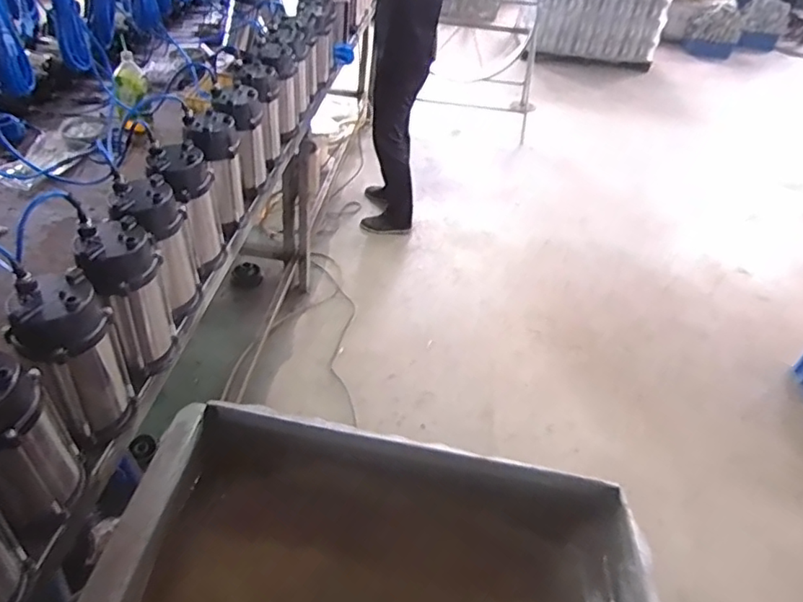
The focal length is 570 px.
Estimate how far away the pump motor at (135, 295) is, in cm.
95.6
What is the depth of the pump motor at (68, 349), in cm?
84.8
